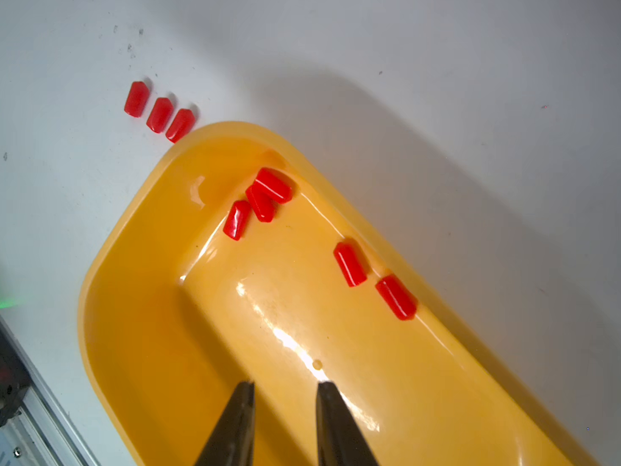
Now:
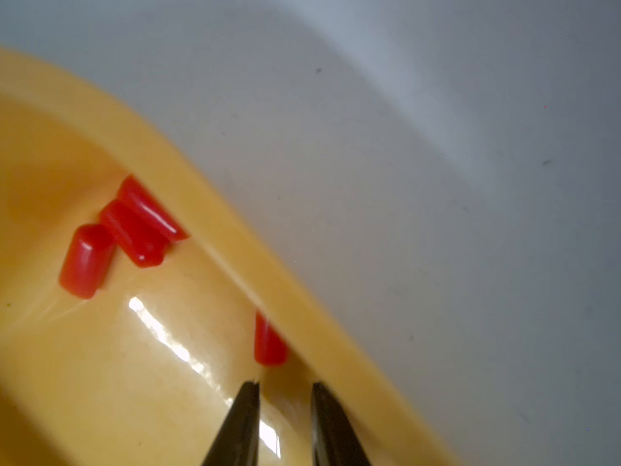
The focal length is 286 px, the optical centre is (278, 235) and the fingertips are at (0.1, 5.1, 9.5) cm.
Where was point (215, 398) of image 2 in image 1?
[303, 301]
